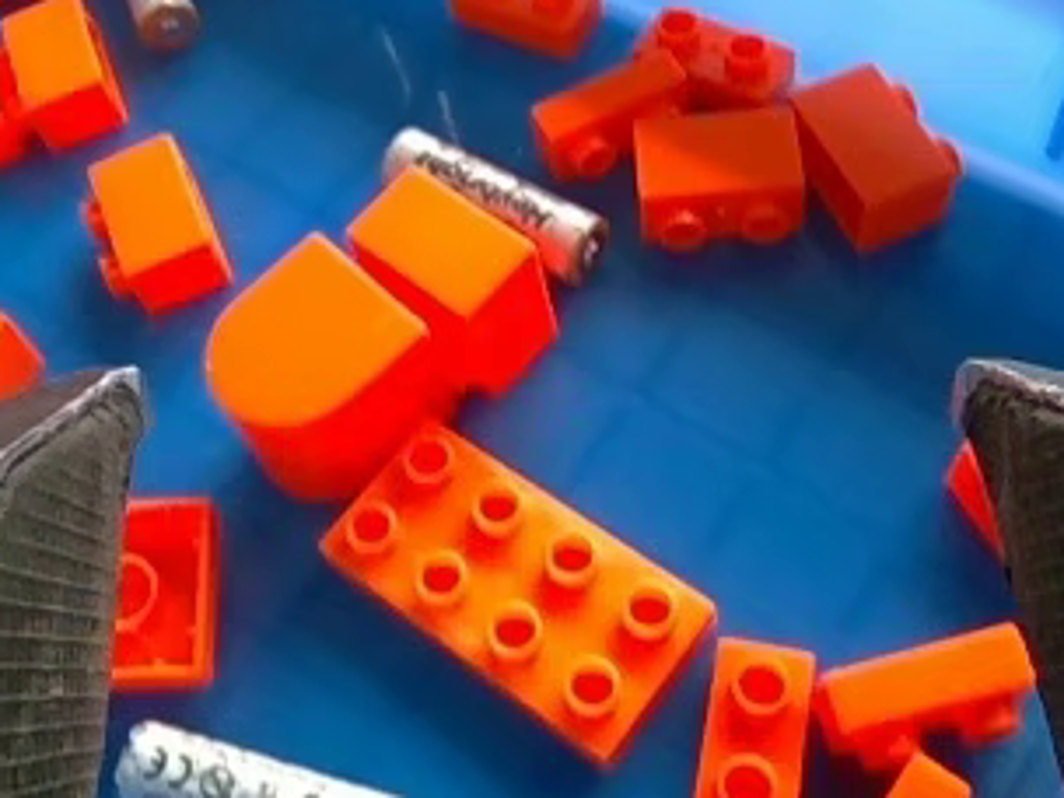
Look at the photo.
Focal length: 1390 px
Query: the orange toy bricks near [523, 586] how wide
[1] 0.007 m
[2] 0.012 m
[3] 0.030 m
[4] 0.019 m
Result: [3] 0.030 m
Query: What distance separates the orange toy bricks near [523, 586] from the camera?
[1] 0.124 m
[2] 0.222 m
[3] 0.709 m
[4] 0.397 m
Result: [2] 0.222 m
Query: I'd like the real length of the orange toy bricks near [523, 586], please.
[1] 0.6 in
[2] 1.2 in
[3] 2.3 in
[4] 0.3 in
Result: [3] 2.3 in
